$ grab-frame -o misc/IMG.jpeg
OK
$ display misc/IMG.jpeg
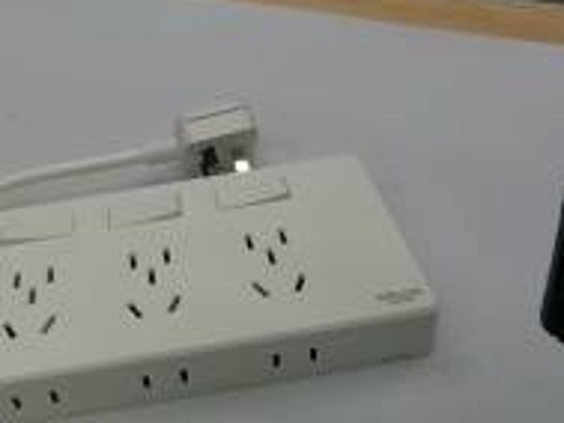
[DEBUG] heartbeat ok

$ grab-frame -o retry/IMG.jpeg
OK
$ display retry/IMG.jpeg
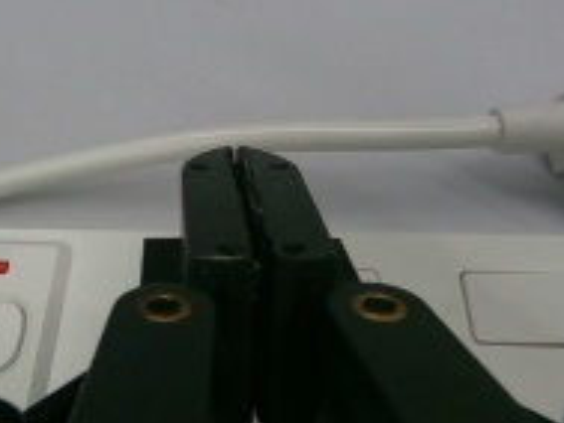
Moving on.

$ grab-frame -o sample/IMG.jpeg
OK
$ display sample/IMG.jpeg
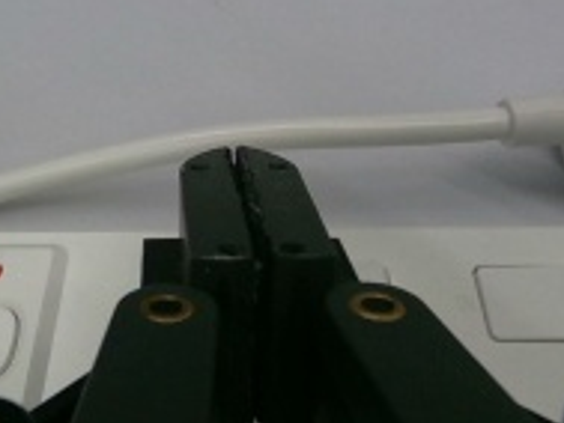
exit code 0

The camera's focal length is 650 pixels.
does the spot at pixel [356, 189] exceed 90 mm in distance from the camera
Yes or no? Yes.
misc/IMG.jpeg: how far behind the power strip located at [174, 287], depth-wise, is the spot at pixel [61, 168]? About 57 mm.
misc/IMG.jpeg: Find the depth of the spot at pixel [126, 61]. About 395 mm.
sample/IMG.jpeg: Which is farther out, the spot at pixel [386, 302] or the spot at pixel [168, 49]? The spot at pixel [168, 49].
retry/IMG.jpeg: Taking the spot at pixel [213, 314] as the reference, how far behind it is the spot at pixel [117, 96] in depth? About 109 mm.
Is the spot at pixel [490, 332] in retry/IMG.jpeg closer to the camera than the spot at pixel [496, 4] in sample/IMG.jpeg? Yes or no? Yes.
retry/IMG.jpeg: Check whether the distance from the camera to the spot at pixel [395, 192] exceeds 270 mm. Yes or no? No.
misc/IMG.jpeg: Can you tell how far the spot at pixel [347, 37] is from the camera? About 408 mm.
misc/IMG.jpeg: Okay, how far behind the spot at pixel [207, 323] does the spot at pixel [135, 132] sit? About 122 mm.
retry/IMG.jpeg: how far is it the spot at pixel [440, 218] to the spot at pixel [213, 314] About 102 mm.
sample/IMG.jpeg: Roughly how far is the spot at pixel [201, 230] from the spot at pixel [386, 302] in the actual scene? About 24 mm.
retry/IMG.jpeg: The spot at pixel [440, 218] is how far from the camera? About 161 mm.
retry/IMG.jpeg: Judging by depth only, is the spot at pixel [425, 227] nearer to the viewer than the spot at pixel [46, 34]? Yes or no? Yes.
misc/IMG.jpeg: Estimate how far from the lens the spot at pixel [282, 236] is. About 249 mm.
